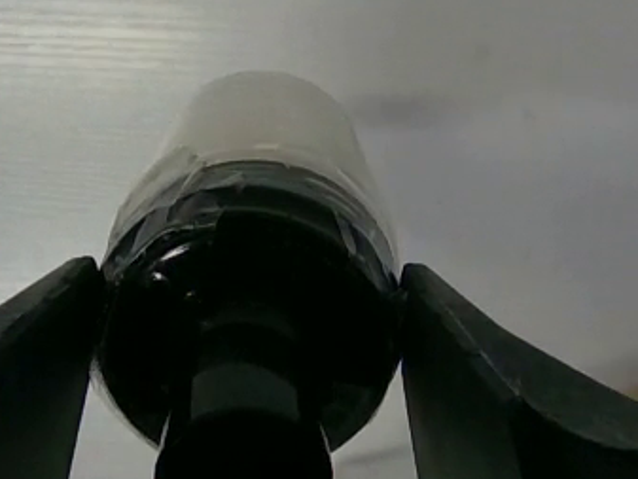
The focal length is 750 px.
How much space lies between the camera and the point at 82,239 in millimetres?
338

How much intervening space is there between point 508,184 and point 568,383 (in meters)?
0.248

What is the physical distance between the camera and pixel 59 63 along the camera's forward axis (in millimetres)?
318

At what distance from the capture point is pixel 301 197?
0.438ft

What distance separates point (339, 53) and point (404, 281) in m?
0.195

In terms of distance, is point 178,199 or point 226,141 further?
point 226,141

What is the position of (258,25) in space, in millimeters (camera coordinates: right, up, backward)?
(-26, 92, -314)

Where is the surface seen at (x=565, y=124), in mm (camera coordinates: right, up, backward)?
(105, 50, -323)

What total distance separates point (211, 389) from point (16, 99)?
0.260 meters

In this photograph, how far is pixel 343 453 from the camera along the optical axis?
14.22 inches

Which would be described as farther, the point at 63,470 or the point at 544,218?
the point at 544,218

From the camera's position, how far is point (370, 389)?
0.135m

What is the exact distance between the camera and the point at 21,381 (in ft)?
0.335

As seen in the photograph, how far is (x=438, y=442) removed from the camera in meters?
0.114

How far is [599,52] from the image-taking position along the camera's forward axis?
31.5 cm

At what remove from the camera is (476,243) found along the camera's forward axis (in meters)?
0.336

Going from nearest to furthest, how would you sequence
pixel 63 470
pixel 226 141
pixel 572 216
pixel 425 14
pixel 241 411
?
pixel 241 411
pixel 63 470
pixel 226 141
pixel 425 14
pixel 572 216

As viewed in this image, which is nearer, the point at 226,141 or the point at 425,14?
the point at 226,141

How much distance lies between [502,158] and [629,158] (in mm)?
54

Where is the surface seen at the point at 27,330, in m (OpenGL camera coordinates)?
(-0.042, -0.013, -0.105)

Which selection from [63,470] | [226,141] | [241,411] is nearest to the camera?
[241,411]

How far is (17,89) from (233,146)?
0.207m

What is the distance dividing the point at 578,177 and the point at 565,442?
0.281 metres
